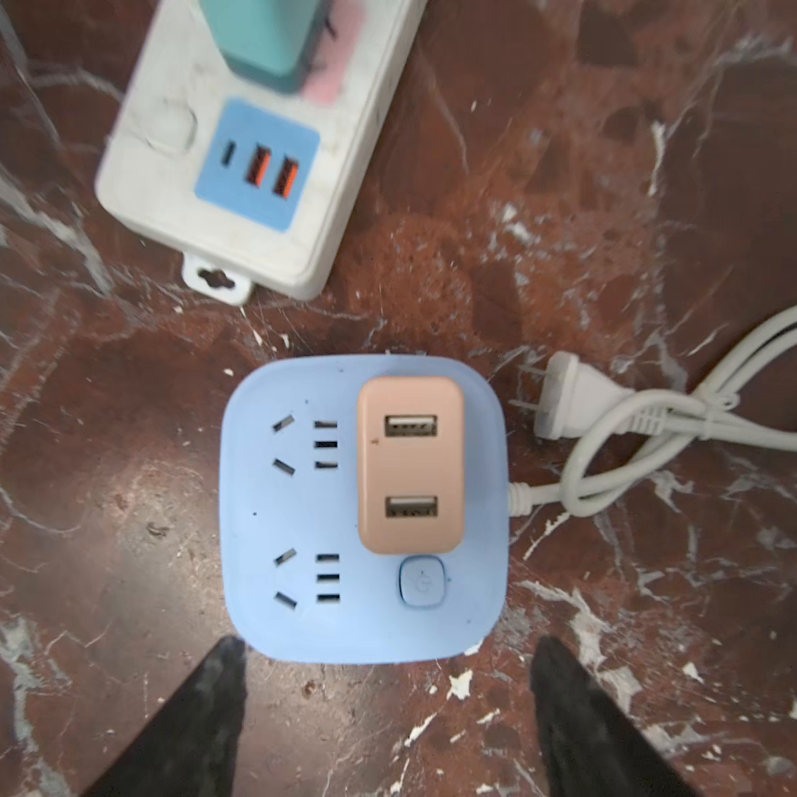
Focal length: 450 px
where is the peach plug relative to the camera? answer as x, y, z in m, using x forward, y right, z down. (0.107, 0.007, 0.014)
